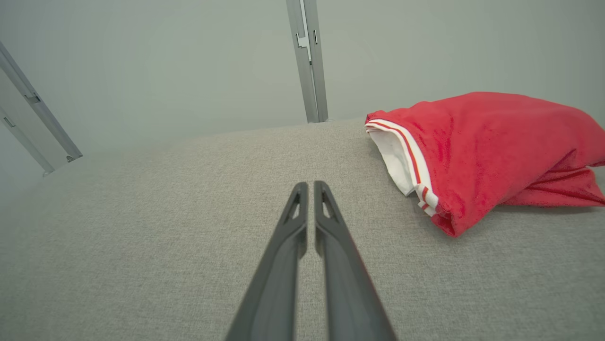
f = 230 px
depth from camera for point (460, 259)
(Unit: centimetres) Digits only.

18.2

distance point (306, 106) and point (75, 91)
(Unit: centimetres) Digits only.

79.3

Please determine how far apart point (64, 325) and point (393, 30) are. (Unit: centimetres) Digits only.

78.5

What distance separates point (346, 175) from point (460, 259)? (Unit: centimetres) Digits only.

13.9

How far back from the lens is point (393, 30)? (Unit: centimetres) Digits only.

59.7

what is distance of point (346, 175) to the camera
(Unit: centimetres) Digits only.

28.2

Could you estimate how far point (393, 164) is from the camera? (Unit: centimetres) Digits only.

25.8

